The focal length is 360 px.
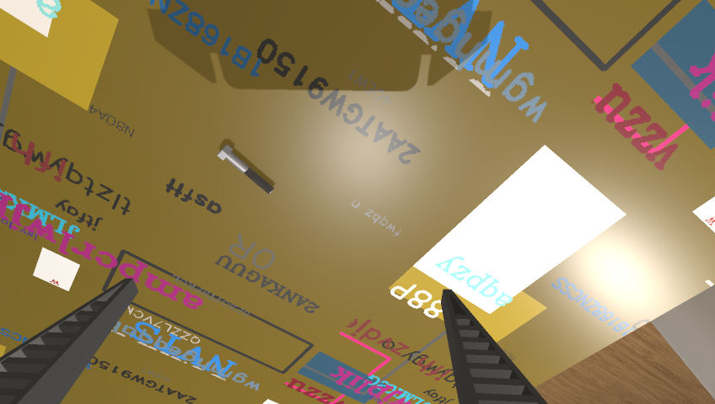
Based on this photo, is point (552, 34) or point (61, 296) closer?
point (552, 34)

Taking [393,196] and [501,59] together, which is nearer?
[501,59]

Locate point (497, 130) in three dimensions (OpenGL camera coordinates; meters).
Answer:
(0.071, 0.036, -0.184)

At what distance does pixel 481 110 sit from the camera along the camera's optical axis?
180 millimetres

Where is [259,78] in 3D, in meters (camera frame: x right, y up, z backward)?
(-0.047, 0.060, -0.176)

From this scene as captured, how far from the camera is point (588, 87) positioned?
0.172 meters

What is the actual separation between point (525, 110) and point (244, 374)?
28.2cm

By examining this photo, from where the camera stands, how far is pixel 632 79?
0.555 ft

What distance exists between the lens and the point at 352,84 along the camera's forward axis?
176mm

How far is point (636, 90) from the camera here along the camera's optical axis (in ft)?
0.563

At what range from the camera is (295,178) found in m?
0.203

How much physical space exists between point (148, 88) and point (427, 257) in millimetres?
180

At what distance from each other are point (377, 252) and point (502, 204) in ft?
0.260

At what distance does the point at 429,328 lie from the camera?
26.1 centimetres

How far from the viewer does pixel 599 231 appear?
0.213 meters

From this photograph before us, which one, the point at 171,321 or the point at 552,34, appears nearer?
the point at 552,34

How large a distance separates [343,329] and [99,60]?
217 millimetres

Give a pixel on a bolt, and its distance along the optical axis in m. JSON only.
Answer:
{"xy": [244, 168], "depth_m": 0.195}
